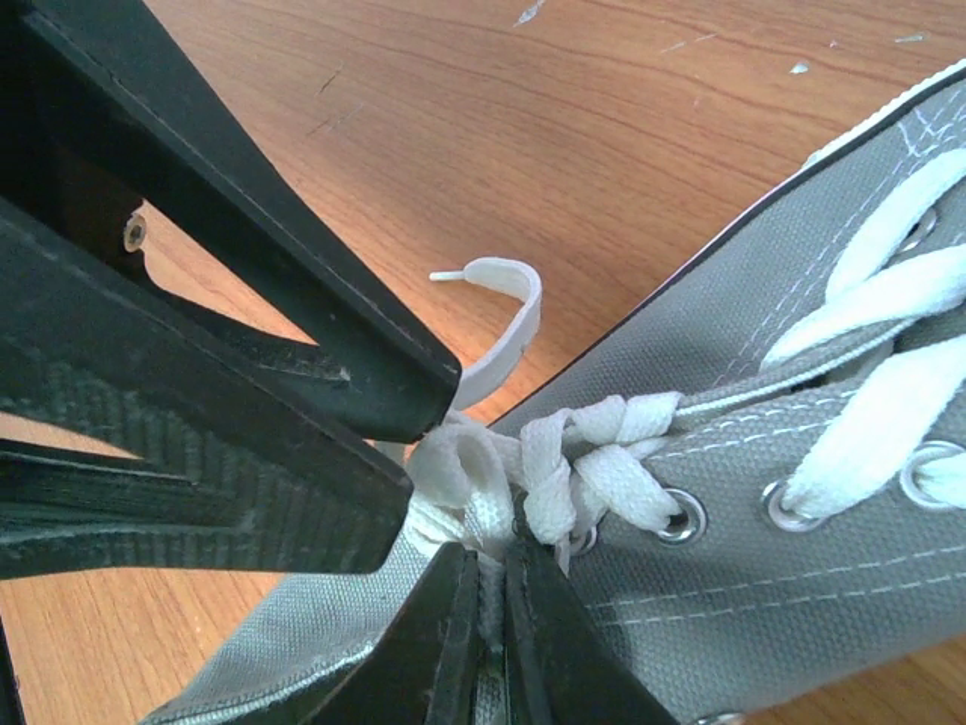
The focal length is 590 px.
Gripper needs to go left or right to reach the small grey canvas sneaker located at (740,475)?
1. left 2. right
2. right

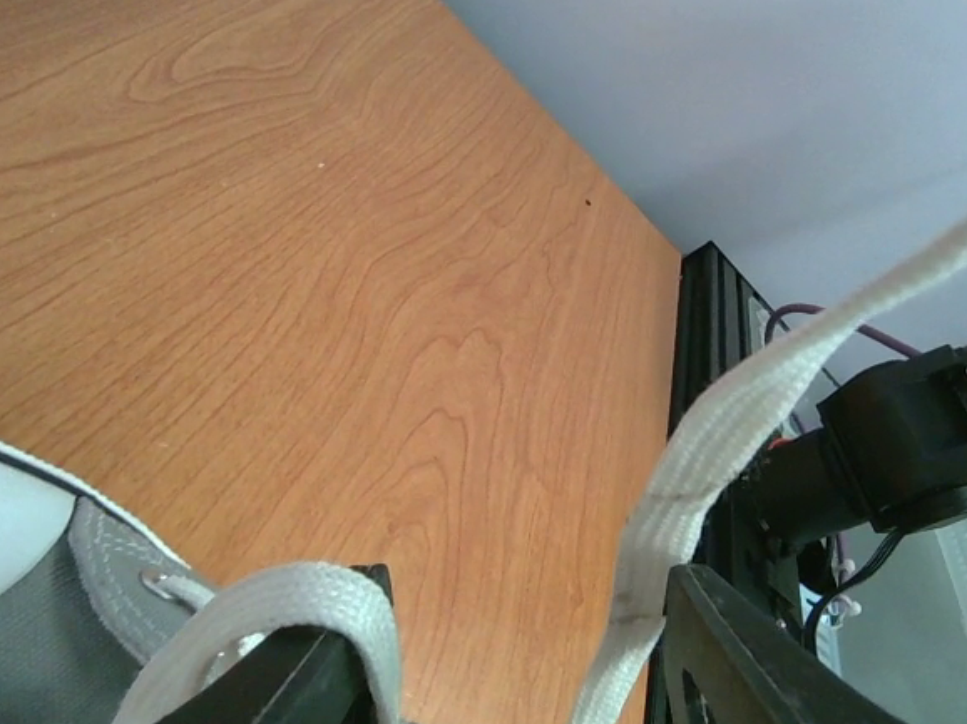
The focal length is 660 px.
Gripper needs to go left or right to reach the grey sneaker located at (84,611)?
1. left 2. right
1. left

